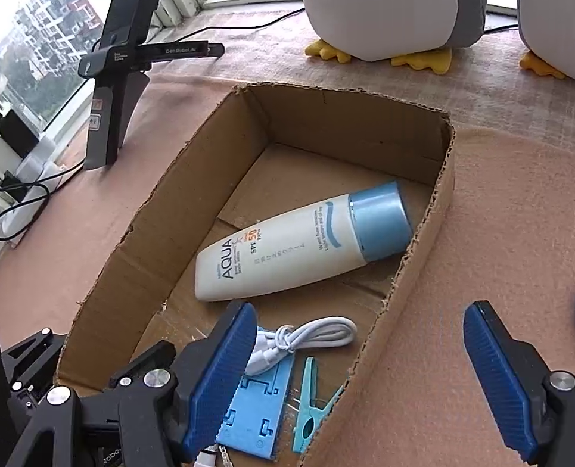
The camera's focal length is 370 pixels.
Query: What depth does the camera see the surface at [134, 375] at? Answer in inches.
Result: In this image, the depth of the surface at [134, 375] is roughly 7.9 inches.
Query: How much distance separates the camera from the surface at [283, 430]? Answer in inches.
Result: The estimated depth of the surface at [283, 430] from the camera is 7.3 inches.
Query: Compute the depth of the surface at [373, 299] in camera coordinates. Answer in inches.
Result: The z-distance from the camera to the surface at [373, 299] is 8.1 inches.
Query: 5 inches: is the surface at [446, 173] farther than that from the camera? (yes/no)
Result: Yes.
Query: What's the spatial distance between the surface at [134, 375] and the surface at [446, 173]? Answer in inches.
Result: Between the surface at [134, 375] and the surface at [446, 173], the distance is 8.3 inches.
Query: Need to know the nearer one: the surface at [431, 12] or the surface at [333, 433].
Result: In the depth comparison of the surface at [431, 12] and the surface at [333, 433], the closer one is the surface at [333, 433].
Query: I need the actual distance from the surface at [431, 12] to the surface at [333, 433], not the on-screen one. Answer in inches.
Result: The distance from the surface at [431, 12] to the surface at [333, 433] is 11.9 inches.
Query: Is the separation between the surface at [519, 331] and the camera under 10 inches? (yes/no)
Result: Yes.
